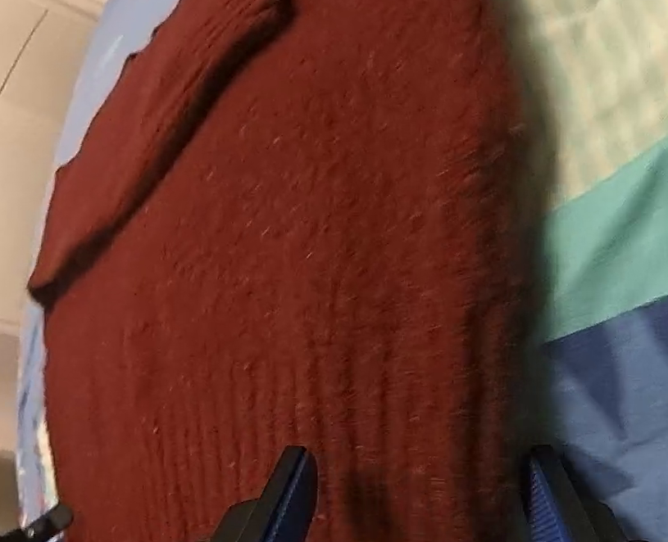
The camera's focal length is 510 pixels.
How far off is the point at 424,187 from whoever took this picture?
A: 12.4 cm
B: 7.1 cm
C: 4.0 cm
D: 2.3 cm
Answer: A: 12.4 cm
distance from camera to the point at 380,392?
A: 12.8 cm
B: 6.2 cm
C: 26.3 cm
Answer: A: 12.8 cm
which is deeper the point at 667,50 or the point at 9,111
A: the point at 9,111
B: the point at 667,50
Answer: A: the point at 9,111
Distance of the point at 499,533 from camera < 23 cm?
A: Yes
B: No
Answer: A: Yes
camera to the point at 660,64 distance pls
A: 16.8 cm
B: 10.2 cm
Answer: B: 10.2 cm
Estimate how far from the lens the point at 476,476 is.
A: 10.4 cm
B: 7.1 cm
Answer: A: 10.4 cm
